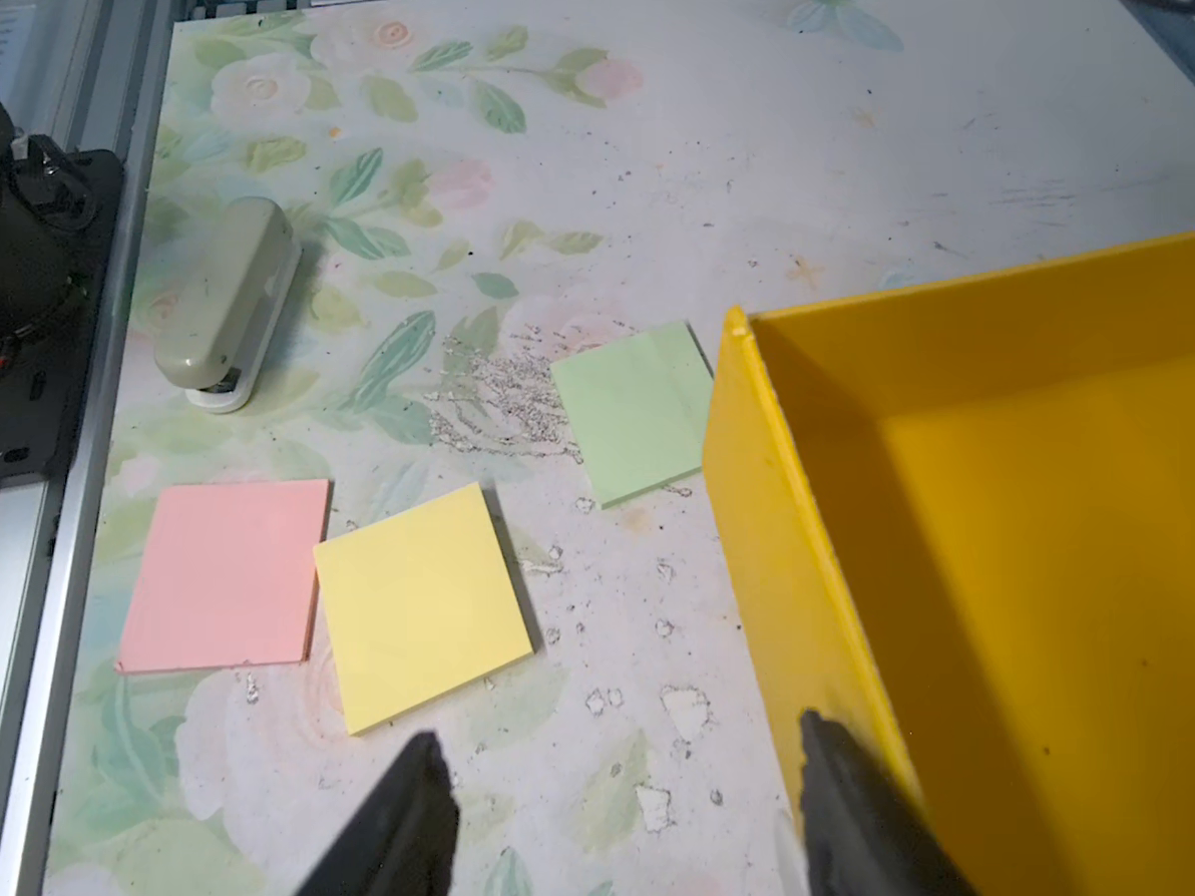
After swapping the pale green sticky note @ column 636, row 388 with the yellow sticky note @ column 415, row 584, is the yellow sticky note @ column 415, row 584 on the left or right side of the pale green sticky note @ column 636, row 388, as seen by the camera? right
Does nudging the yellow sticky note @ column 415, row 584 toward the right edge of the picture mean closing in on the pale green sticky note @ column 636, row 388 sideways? yes
